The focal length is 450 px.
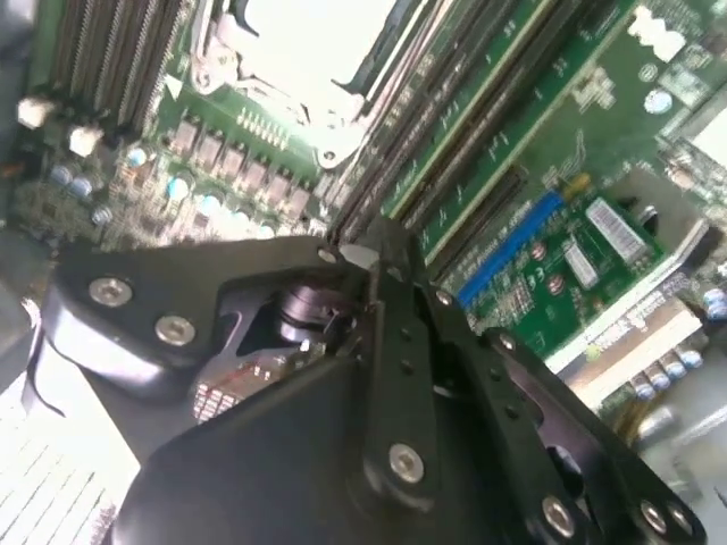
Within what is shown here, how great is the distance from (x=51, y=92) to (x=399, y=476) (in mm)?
193

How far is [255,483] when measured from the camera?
6.1cm

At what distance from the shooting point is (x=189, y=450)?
0.199ft

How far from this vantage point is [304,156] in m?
0.18

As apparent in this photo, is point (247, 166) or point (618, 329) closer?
point (618, 329)

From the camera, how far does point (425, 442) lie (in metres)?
0.07

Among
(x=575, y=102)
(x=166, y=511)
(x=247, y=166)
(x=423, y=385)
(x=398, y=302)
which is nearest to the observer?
(x=166, y=511)

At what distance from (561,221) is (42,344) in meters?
0.16

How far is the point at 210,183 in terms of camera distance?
0.20m

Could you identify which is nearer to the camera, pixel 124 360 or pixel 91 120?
pixel 124 360

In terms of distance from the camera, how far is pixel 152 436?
0.07 m

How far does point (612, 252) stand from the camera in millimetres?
137

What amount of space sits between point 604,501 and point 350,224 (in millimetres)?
139

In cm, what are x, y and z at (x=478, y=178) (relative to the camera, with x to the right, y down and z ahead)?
(4.8, -3.7, 18.3)

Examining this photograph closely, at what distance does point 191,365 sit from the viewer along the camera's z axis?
7.0 cm

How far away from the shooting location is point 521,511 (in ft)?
0.22

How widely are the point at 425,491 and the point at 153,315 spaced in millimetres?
51

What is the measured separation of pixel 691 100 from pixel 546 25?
0.06 m

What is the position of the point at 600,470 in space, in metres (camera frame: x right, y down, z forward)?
(0.050, 0.042, 0.092)

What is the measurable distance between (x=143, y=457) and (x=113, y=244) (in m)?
0.18

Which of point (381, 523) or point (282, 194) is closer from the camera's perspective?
point (381, 523)

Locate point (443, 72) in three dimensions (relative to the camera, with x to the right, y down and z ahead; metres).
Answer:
(0.030, -0.072, 0.163)

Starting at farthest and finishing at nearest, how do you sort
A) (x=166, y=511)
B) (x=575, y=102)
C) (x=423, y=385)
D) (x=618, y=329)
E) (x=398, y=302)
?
(x=575, y=102)
(x=618, y=329)
(x=398, y=302)
(x=423, y=385)
(x=166, y=511)
